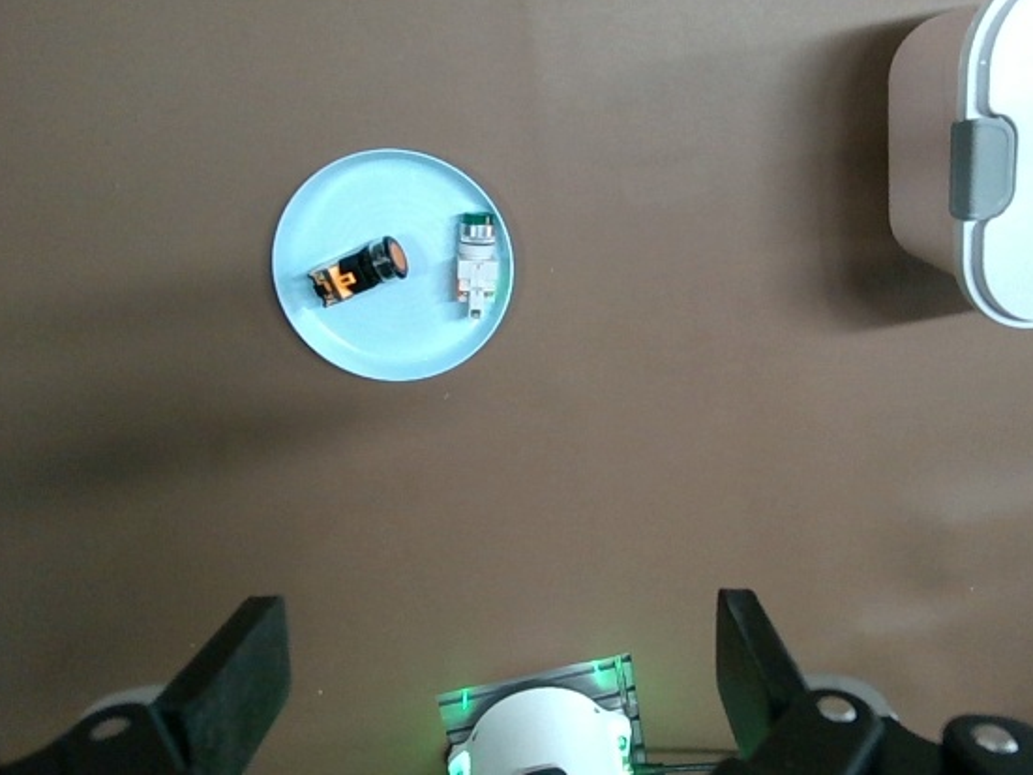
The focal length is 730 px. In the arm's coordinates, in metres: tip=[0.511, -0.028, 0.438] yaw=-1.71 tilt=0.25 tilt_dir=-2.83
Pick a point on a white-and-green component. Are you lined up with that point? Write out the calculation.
White-and-green component: pixel (477, 263)
Spot straight below the gripper: (478, 247)
Offset right in the picture ≈ -0.001 m
Offset up in the picture ≈ -0.012 m
Picture right, in the arm's axes = (cos(yaw), sin(yaw)) = (cos(-1.71), sin(-1.71)) = (-0.139, -0.990)
Picture up, in the arm's axes = (-sin(yaw), cos(yaw)) = (0.990, -0.139)
Move = offset right × picture right + offset up × picture up = -0.001 × (-0.139, -0.990) + (-0.012) × (0.990, -0.139) = (-0.012, 0.003) m
New position = tip + move = (0.511, -0.028) + (-0.012, 0.003) = (0.499, -0.025) m
Distance to move = √((-0.012)² + 0.003²) = 0.012 m
Lined up (within 0.02 m)? 0.012 < 0.02, so yes
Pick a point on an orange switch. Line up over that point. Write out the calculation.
Orange switch: pixel (357, 273)
Spot straight below the gripper: (478, 247)
Offset right in the picture ≈ -0.092 m
Offset up in the picture ≈ -0.015 m
Picture right, in the arm's axes = (cos(yaw), sin(yaw)) = (cos(-1.71), sin(-1.71)) = (-0.139, -0.990)
Picture up, in the arm's axes = (-sin(yaw), cos(yaw)) = (0.990, -0.139)
Move = offset right × picture right + offset up × picture up = -0.092 × (-0.139, -0.990) + (-0.015) × (0.990, -0.139) = (-0.002, 0.093) m
New position = tip + move = (0.511, -0.028) + (-0.002, 0.093) = (0.509, 0.065) m
Distance to move = √((-0.002)² + 0.093²) = 0.093 m
Lined up before the move (within 0.02 m)? 0.093 ≥ 0.02, so no
